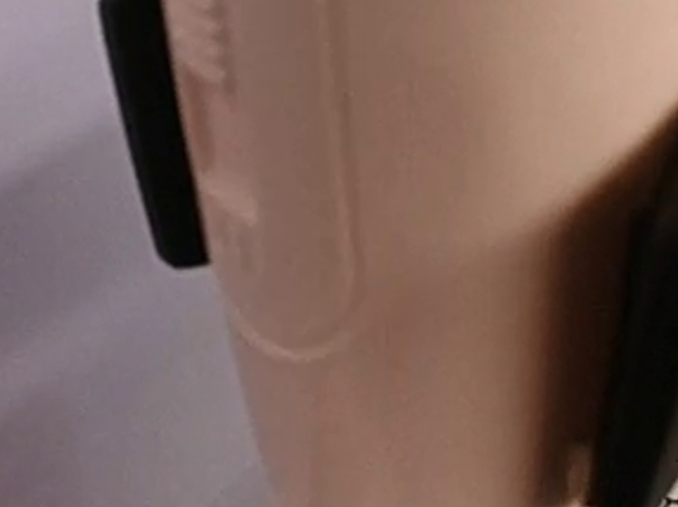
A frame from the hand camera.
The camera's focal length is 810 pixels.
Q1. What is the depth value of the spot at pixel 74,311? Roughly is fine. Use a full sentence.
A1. The camera is separated from the spot at pixel 74,311 by 253 millimetres.

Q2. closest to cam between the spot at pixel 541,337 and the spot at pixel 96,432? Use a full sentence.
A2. The spot at pixel 541,337 and the spot at pixel 96,432 differ in depth, and the closer of them is the spot at pixel 541,337.

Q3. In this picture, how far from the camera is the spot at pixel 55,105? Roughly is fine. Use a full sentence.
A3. The camera depth at the spot at pixel 55,105 is 221 millimetres.

